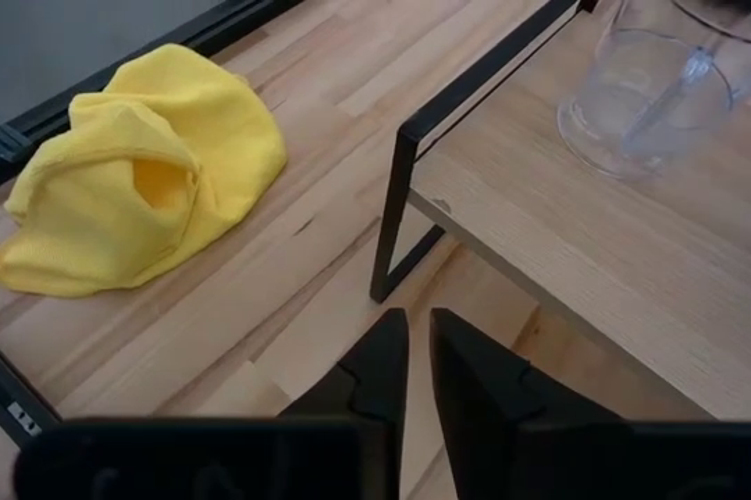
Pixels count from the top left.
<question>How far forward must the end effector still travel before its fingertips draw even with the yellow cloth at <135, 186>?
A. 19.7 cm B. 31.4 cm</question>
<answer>A</answer>
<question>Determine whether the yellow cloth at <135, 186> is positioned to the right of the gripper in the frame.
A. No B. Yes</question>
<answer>A</answer>
